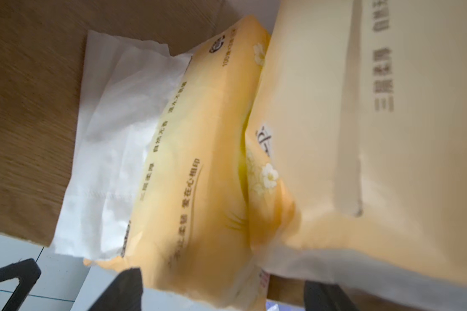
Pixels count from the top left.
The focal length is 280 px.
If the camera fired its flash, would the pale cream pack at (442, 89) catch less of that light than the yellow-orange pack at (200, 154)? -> No
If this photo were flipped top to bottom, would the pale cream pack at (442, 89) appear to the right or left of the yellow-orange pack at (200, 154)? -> Right
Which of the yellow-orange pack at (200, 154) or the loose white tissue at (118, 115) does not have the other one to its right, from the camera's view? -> The yellow-orange pack
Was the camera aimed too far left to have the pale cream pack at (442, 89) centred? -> Yes
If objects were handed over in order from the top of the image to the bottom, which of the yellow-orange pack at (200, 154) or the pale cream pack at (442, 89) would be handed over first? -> The pale cream pack
